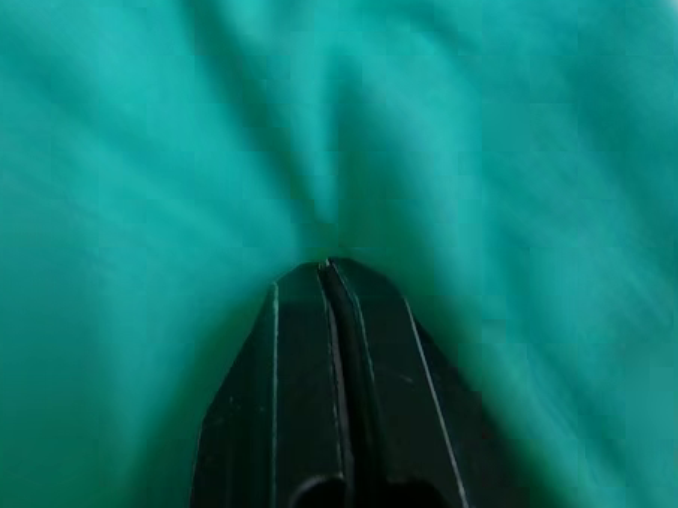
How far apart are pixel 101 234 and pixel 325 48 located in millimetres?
47

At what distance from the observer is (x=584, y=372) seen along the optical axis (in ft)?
0.27

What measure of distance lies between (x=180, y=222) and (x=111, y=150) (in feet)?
0.05

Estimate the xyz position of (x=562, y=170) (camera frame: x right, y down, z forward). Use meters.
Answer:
(0.034, -0.013, 0.093)

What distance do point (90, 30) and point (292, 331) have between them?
6.2 cm

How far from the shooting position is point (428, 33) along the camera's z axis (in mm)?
99

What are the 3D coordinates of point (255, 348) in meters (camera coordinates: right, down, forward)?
(-0.010, 0.012, 0.073)

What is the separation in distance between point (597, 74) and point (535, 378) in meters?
0.05

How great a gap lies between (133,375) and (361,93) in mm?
56

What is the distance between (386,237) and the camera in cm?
9.1

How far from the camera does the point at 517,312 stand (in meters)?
0.08

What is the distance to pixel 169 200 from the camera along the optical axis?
9.1cm

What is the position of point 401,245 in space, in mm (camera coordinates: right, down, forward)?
(9, -1, 90)

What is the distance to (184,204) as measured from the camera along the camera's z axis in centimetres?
9.1

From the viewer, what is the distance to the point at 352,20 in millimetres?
97

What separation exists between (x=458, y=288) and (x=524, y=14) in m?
0.05

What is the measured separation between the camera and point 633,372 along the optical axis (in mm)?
81

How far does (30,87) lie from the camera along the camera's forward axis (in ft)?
0.29
